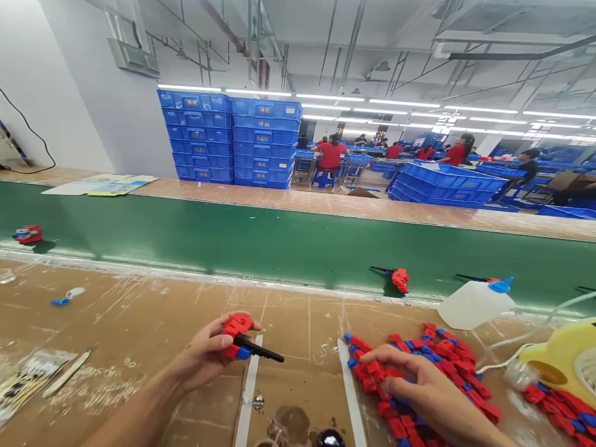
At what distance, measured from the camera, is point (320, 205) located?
1165 millimetres

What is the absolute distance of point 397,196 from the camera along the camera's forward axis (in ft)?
6.288

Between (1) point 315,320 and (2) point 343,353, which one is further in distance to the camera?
(1) point 315,320

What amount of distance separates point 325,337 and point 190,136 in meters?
1.520

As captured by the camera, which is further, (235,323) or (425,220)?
(425,220)

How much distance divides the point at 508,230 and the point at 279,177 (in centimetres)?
144.1

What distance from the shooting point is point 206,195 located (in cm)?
113.6

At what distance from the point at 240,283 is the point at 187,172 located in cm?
129.0

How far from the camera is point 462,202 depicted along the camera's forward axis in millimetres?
1600

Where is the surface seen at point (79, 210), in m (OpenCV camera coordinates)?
(-1.702, -0.136, 1.369)

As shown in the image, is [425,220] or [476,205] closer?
[425,220]

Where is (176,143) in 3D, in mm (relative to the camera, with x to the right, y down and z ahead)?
(-818, -708, 1236)

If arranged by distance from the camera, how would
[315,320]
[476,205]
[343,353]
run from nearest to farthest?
[343,353] < [315,320] < [476,205]

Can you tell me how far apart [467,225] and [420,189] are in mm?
546

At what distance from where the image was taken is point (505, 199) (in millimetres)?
5221

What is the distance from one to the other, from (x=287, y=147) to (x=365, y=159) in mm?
2648

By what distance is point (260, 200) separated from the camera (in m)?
1.147

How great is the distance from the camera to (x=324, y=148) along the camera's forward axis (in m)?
3.445

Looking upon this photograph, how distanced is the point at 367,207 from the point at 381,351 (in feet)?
3.486

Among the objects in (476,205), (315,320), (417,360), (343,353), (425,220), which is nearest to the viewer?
(417,360)

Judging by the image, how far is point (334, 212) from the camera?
1.110 m

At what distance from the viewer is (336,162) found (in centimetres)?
350.9

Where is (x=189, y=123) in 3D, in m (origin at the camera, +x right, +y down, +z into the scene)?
(-0.675, -0.818, 1.146)
